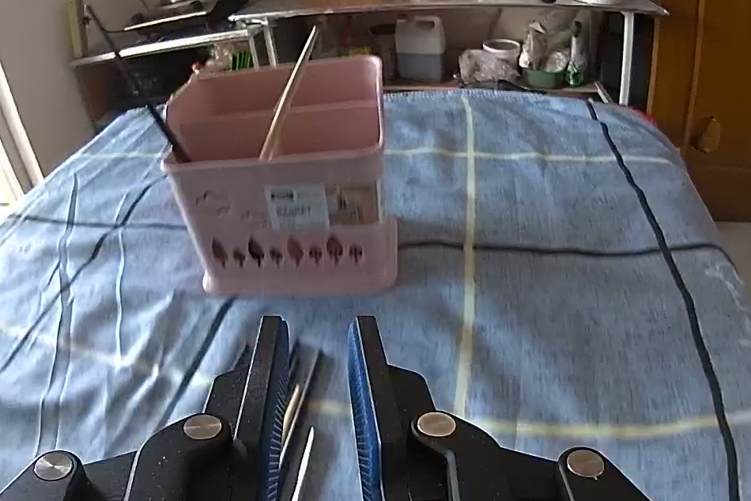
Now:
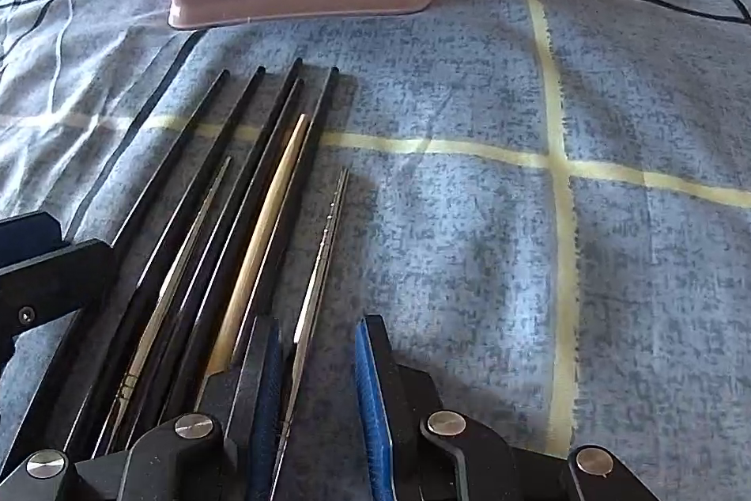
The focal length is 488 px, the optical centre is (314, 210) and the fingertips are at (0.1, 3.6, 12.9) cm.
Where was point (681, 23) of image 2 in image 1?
[594, 273]
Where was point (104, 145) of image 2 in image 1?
[164, 391]
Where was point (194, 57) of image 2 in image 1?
[224, 328]
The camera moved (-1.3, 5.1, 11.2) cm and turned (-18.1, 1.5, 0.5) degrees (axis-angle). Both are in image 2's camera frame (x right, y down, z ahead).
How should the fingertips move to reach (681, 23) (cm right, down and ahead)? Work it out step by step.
In image 1: (594, 273)
Lens distortion: too large to triangulate
Estimated depth ≈ 19.9 cm
Right of the camera ≈ 20.4 cm
Down from the camera ≈ -10.4 cm
Offset = (right, down, depth) - fingertips = (20.4, -10.4, 19.9) - (0.1, 3.6, 12.9) = (20.3, -14.0, 7.0) cm
Is that point where the fingertips would close? no
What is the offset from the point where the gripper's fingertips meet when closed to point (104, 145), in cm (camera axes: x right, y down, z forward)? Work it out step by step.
In image 1: (164, 391)
Lens distortion: too large to triangulate
Estimated depth ≈ 19.6 cm
Right of the camera ≈ -9.1 cm
Down from the camera ≈ -2.8 cm
Offset = (right, down, depth) - fingertips = (-9.1, -2.8, 19.6) - (0.1, 3.6, 12.9) = (-9.2, -6.4, 6.7) cm
Is that point where the fingertips would close? no
